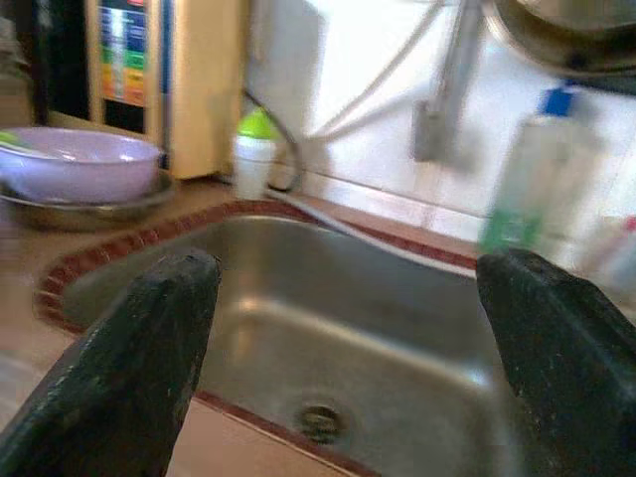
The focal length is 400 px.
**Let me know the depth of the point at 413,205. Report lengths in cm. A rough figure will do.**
Maybe 54 centimetres.

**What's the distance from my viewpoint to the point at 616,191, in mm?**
Roughly 451 millimetres from the viewpoint.

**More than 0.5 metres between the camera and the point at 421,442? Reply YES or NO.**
NO.

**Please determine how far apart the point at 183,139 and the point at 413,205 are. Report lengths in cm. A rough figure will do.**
Straight line: 30 centimetres.

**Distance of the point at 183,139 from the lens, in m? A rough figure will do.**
0.47 metres or so.

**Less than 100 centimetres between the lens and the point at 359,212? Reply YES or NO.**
YES.

